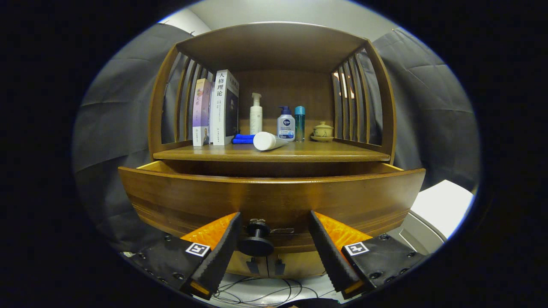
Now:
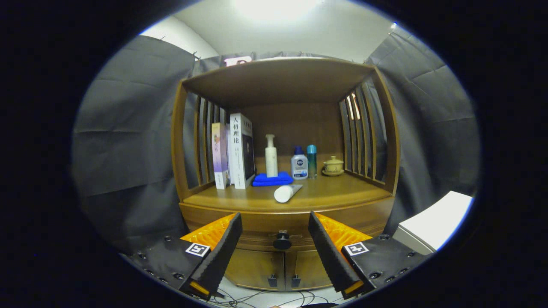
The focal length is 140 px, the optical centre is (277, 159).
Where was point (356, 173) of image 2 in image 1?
[347, 139]
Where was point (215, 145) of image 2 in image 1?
[196, 99]
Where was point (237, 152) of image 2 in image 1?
[219, 105]
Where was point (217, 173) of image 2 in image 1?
[195, 128]
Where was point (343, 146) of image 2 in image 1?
[334, 114]
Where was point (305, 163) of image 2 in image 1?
[293, 124]
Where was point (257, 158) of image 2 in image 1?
[241, 120]
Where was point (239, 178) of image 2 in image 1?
[219, 132]
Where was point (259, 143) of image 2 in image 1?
[245, 106]
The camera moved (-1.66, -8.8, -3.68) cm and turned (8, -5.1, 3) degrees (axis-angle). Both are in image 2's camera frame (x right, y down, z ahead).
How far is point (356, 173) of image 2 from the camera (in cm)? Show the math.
In image 1: (347, 139)
Lens distortion: too large to triangulate
Estimated depth ≈ 47.6 cm
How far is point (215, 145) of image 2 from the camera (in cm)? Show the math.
In image 1: (196, 99)
Lens distortion: too large to triangulate
Estimated depth ≈ 40.6 cm
